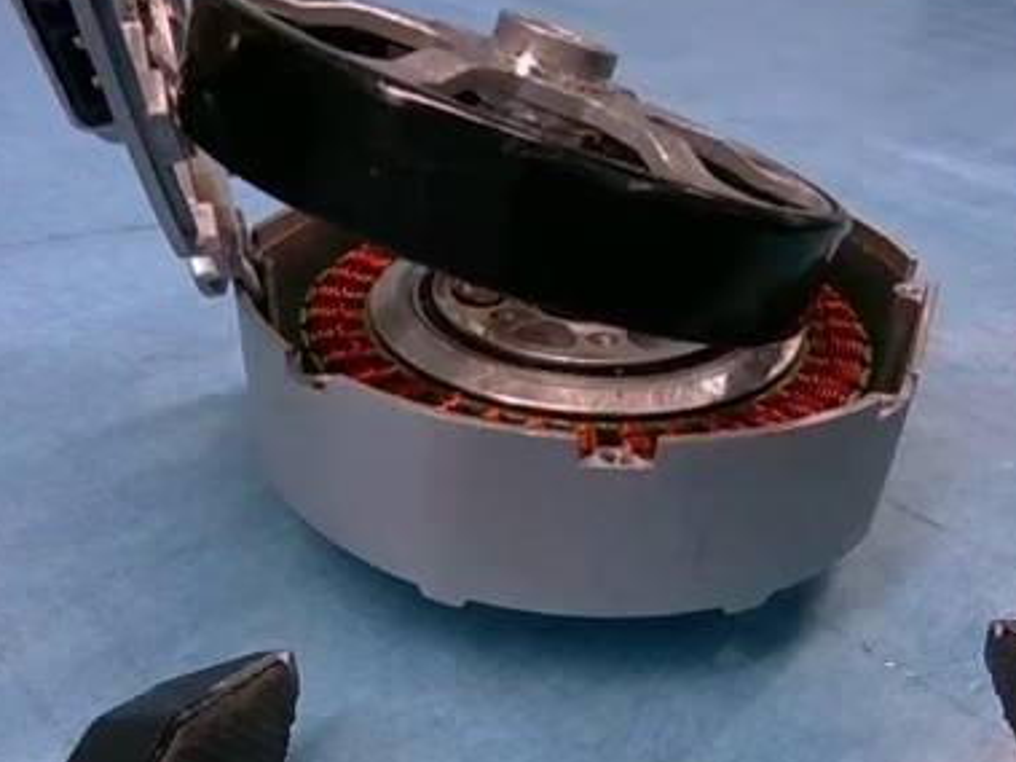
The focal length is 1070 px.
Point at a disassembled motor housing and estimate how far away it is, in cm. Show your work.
Pixel: (580, 360)
Edges: (310, 521), (483, 35)
Apparent size = √((483 - 310)² + (521 - 35)²) = 516 px
Physical size ≈ 5.8 cm
Distance from the camera = focal length × physical size / apparent size = 1070 × 5.8 / 516 = 12.0 cm
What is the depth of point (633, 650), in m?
0.131
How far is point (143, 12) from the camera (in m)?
0.099
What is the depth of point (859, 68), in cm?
36.4
